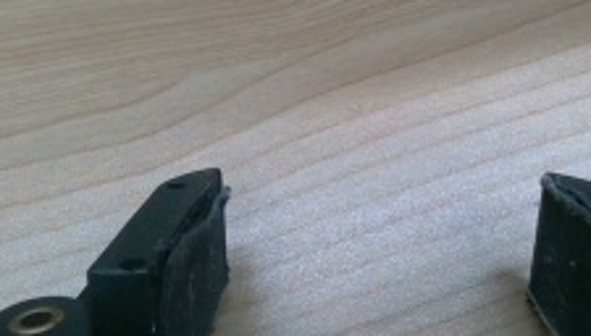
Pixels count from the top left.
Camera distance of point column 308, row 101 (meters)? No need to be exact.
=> 0.13 m
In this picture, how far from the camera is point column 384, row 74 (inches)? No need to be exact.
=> 5 in
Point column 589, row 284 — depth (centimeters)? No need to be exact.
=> 7 cm
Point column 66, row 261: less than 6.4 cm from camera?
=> no
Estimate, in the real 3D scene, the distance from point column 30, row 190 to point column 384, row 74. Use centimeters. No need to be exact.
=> 8 cm
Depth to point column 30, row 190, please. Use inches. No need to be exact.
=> 5 in
